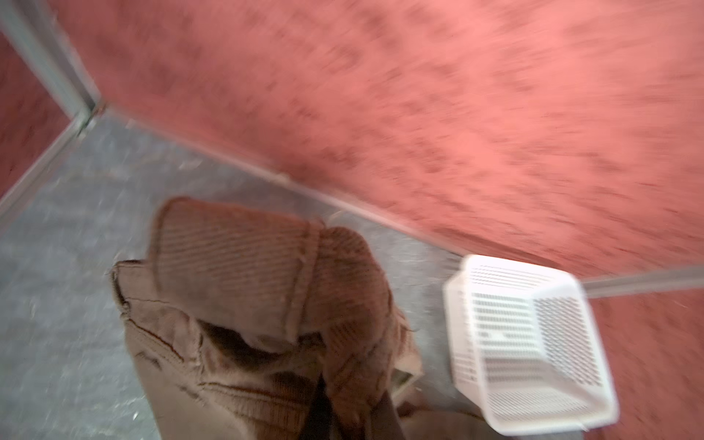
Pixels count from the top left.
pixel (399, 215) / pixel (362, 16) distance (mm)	378
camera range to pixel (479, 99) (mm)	293
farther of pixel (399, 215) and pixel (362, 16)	pixel (399, 215)
